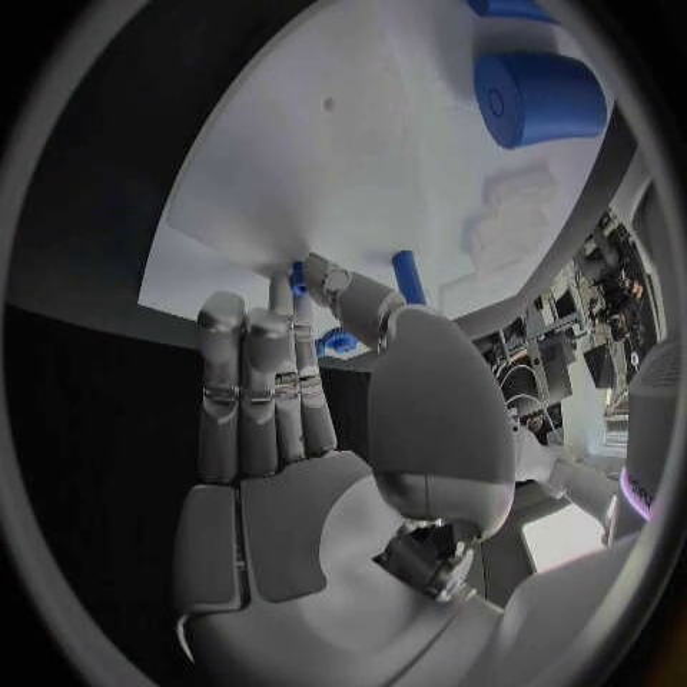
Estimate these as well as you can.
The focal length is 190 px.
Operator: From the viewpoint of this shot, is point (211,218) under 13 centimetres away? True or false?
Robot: True.
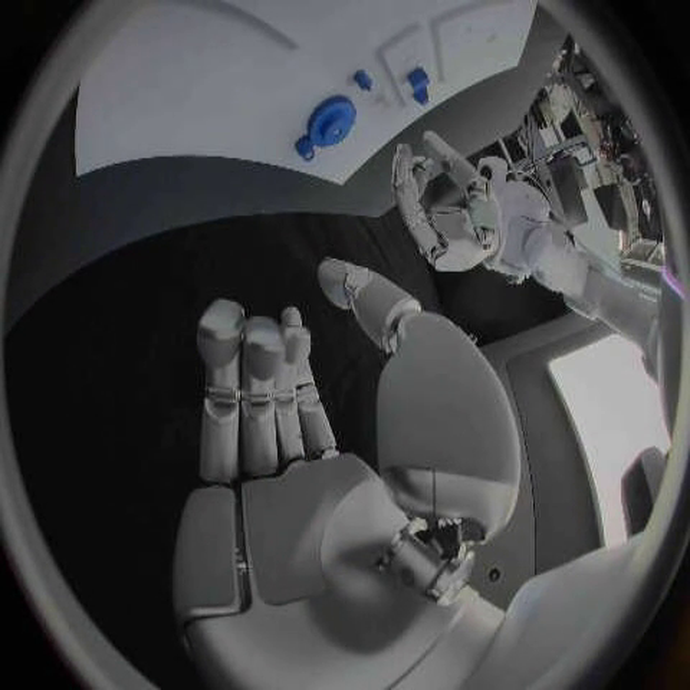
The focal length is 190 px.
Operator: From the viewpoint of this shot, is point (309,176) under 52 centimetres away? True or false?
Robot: True.
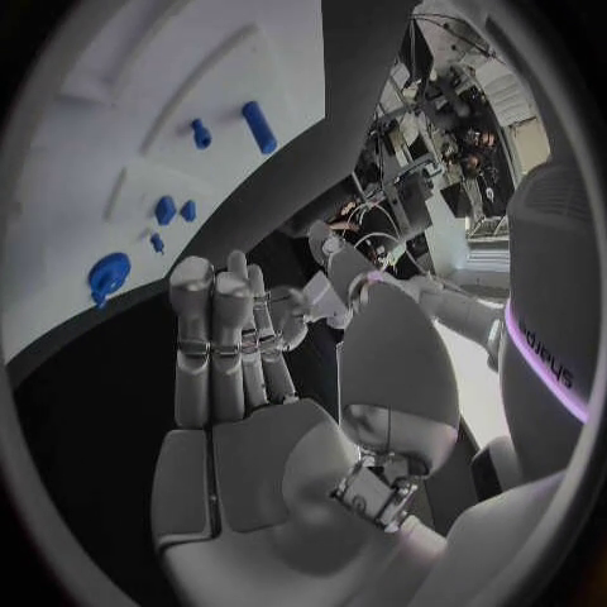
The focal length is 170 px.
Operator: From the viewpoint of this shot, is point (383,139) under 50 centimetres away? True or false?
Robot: False.
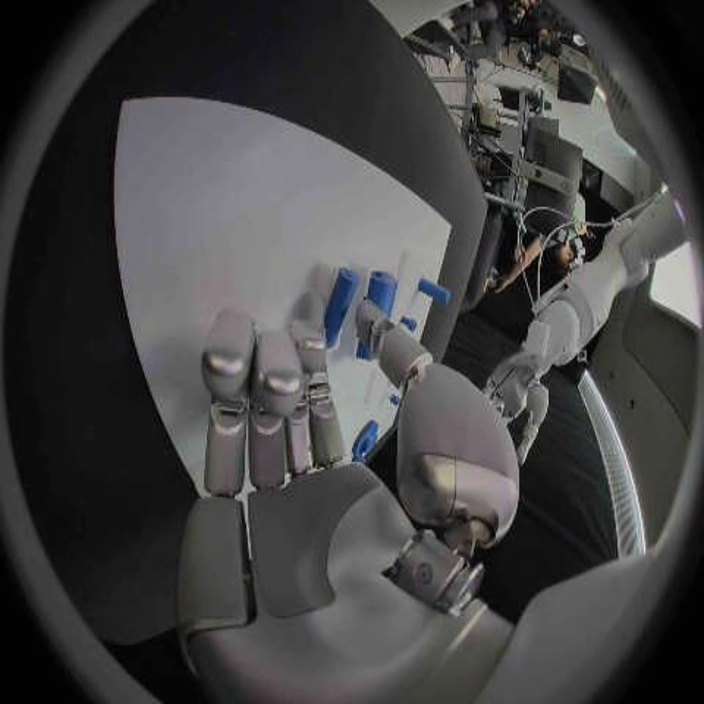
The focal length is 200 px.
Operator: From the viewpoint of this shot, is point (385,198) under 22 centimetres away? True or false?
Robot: True.
